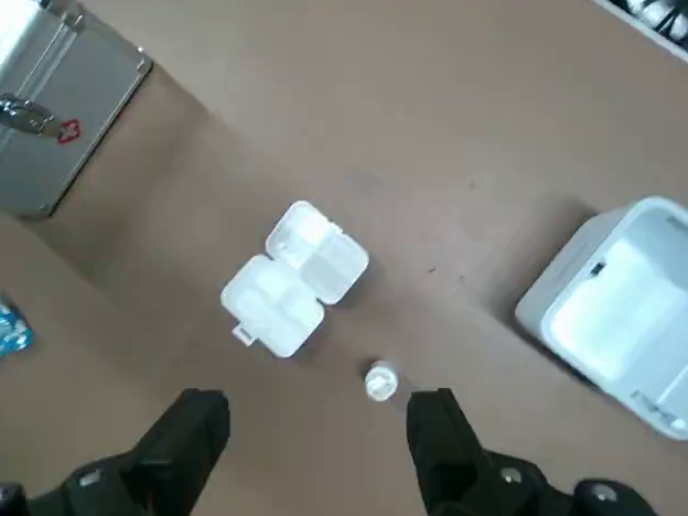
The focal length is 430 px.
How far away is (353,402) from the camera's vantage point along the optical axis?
489mm

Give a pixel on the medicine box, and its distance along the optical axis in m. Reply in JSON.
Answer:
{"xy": [293, 294], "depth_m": 0.487}

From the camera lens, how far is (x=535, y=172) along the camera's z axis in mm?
459

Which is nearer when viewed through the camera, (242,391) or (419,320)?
(419,320)

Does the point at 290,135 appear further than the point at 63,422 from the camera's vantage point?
No

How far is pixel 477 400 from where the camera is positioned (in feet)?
1.53

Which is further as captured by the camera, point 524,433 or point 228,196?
point 228,196

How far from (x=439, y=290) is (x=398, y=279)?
4.7 centimetres

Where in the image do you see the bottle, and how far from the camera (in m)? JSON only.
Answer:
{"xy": [380, 380], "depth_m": 0.434}

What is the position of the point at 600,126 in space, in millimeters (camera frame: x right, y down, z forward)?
(272, -140, 449)

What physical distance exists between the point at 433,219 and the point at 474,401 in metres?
0.21

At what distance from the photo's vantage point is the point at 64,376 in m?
0.55

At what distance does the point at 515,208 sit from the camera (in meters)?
0.46

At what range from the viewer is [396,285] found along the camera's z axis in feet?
1.58

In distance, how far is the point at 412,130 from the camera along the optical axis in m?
0.48

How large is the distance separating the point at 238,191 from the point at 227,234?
53 millimetres

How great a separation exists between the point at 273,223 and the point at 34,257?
331mm

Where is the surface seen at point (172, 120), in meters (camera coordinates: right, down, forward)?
(-0.212, -0.170, 0.528)

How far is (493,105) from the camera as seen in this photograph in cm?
46.7
